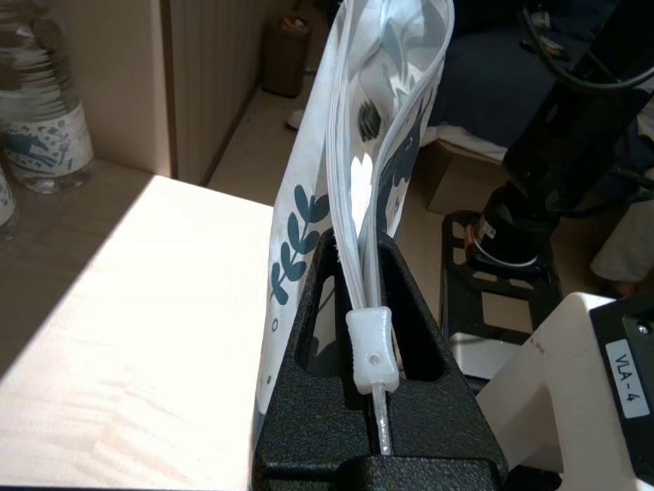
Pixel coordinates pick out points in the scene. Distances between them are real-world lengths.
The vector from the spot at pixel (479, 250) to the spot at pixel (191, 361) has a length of 0.40m.
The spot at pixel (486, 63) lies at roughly 1.42m from the camera.
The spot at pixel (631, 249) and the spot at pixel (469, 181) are 0.54m apart.
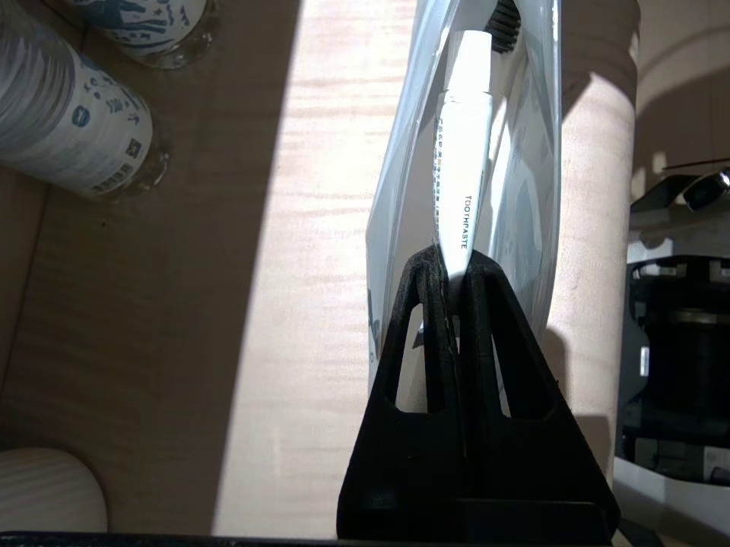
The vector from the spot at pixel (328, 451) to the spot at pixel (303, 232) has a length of 0.12m.
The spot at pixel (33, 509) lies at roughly 0.25m from the camera.
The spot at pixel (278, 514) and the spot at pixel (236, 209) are 0.17m apart.
